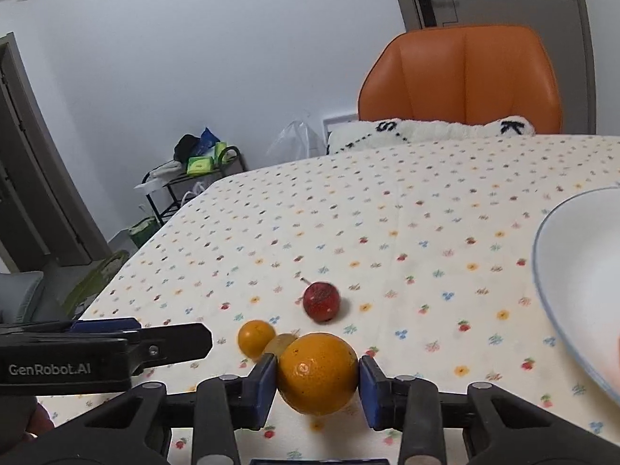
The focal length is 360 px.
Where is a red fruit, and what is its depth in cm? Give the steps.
Location: (321, 301)
Edges: (321, 282), (321, 322)
Apparent span = 322 - 282 = 40 px
True span ≈ 2.6 cm
Depth = focal length * true span / apparent span = 360 * 2.6 / 40 = 23.4 cm
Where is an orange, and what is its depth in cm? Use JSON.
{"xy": [318, 376], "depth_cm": 12.1}
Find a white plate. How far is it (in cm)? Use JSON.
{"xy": [606, 248], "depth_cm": 18.1}
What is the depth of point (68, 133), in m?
1.938
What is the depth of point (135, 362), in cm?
13.3
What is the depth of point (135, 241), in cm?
199.3
